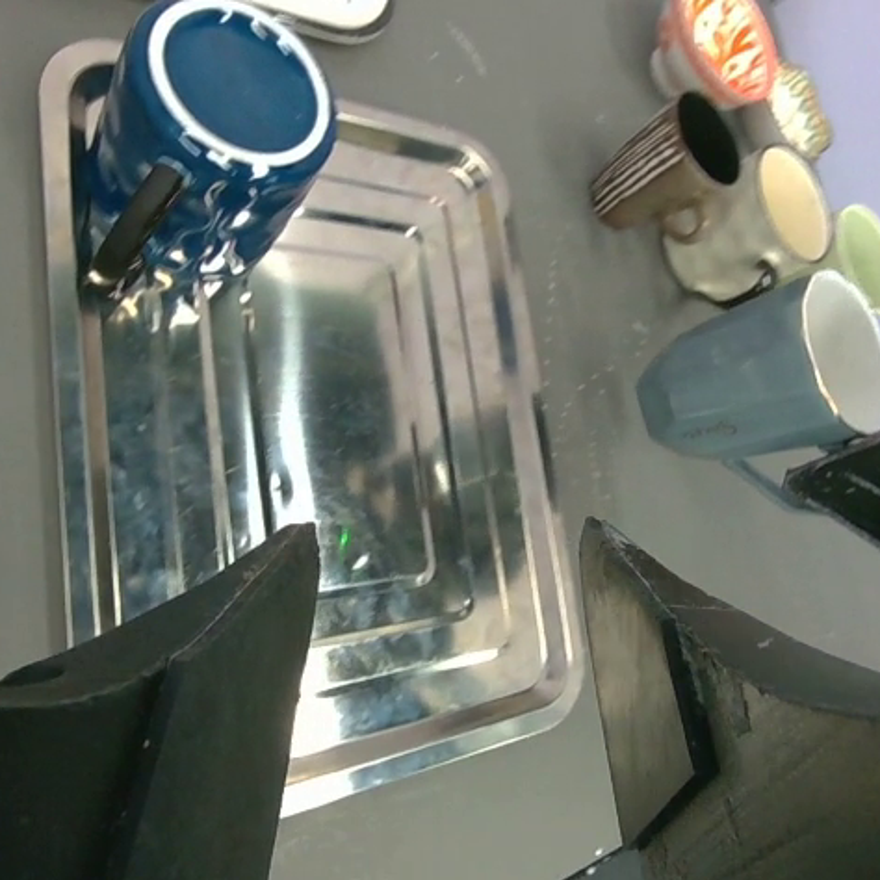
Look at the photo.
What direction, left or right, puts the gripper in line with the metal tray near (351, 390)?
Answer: Left
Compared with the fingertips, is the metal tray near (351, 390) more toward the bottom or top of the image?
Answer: Top
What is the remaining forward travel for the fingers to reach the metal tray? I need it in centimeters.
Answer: Roughly 18.0 cm
